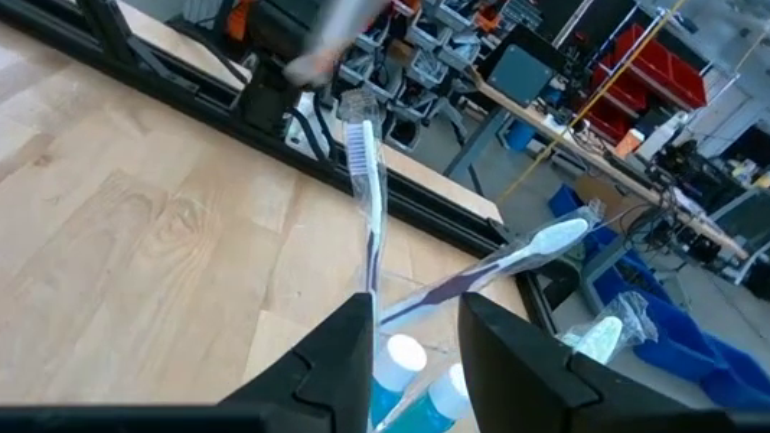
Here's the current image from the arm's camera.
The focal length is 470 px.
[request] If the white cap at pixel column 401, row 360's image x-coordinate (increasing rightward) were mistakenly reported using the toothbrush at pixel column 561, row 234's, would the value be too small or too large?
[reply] Too large
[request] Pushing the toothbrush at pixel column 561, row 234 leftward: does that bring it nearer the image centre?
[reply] Yes
